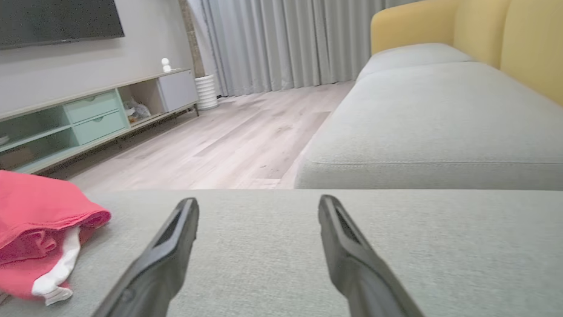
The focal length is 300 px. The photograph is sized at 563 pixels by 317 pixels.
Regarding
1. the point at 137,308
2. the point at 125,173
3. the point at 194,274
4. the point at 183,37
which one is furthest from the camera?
the point at 183,37

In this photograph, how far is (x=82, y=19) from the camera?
2175 mm

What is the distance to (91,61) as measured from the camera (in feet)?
7.62

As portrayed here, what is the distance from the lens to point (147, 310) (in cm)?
6.4

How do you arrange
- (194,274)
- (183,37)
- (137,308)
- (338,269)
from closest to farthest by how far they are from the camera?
(137,308), (338,269), (194,274), (183,37)

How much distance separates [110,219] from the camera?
431mm

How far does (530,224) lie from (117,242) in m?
0.46

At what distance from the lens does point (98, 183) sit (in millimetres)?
1683

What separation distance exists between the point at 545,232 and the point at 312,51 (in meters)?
3.48

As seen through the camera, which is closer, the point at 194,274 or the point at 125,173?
the point at 194,274

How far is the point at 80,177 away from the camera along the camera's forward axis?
185.1 cm

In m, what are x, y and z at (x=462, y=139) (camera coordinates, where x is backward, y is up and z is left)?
(-0.573, 0.034, -0.327)

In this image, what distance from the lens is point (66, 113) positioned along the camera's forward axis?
1817mm

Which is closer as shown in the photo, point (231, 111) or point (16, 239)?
point (16, 239)

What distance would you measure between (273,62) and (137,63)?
5.180 ft

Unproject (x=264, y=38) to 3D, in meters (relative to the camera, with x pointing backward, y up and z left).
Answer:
(-3.626, 1.406, 0.210)

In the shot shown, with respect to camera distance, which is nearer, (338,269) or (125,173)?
(338,269)

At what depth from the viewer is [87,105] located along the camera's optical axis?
1951 mm

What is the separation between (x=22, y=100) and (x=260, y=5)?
8.533ft

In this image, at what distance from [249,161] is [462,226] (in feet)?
4.49

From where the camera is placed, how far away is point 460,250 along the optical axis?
271 mm

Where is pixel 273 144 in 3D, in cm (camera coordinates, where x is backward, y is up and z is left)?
(-182.5, 8.2, 4.8)

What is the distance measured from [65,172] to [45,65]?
76.2cm
